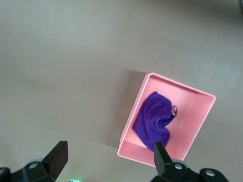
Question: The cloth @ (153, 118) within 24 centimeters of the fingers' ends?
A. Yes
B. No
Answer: B

